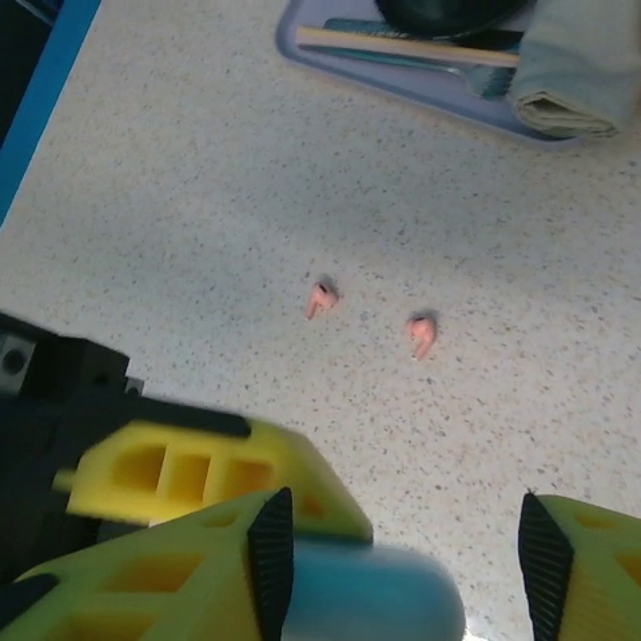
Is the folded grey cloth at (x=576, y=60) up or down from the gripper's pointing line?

Move the gripper up.

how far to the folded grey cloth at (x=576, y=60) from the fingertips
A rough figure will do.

I estimate 0.35m.

